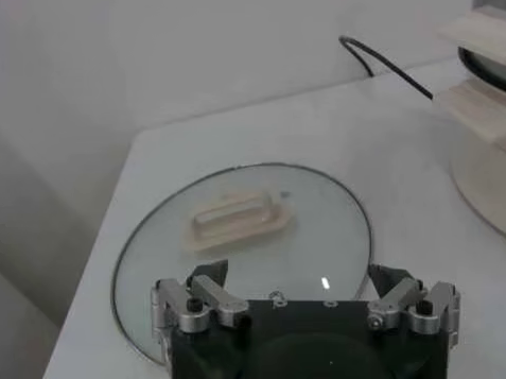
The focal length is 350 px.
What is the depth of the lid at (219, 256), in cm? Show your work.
Actual span ≈ 28.2 cm
Opposite edges: (113, 291), (363, 210)
Span in the image = √((363 - 113)² + (291 - 210)²) = 263 px
Distance from the camera = focal length · actual span / span in the image = 350 · 28.2 / 263 = 37.5 cm
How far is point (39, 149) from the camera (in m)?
0.64
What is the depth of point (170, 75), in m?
0.60
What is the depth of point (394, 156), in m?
0.46
